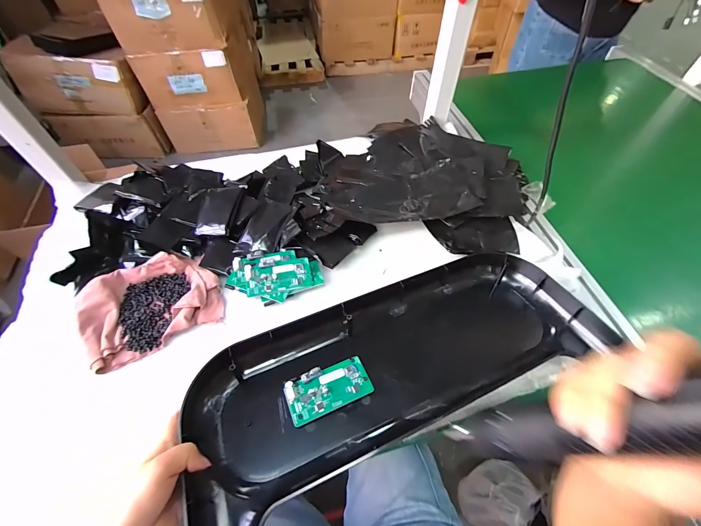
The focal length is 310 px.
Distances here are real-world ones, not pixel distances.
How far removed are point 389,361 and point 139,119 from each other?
193.8 cm

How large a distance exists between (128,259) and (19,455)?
25.3 centimetres

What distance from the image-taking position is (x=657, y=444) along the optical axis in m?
0.145

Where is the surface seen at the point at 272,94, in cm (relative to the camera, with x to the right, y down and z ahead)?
(-63.1, -137.5, 256.2)

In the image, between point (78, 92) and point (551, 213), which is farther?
point (78, 92)

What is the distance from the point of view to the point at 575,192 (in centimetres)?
120.4

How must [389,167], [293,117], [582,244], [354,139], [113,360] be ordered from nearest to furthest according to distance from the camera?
[113,360] → [389,167] → [354,139] → [582,244] → [293,117]

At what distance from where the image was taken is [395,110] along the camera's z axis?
2.232m

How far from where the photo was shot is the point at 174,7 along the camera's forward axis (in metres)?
1.457

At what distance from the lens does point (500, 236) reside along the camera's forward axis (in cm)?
52.5

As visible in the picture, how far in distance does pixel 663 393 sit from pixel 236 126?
6.922 ft

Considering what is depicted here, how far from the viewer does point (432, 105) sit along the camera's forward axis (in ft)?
2.191

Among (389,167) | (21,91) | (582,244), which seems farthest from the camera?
(21,91)

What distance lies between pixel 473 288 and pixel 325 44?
2.539 m

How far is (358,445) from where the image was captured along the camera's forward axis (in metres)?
0.312

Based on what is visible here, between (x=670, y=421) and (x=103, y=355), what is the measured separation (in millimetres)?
528

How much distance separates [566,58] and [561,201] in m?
0.493

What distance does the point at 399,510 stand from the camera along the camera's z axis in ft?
1.590

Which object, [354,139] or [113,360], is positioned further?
[354,139]

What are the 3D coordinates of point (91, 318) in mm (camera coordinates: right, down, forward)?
(-345, 73, 420)

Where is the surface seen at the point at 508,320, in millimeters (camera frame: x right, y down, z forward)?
(310, 112, 618)

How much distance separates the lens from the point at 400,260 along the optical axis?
1.661 feet

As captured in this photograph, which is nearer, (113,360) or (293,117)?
(113,360)
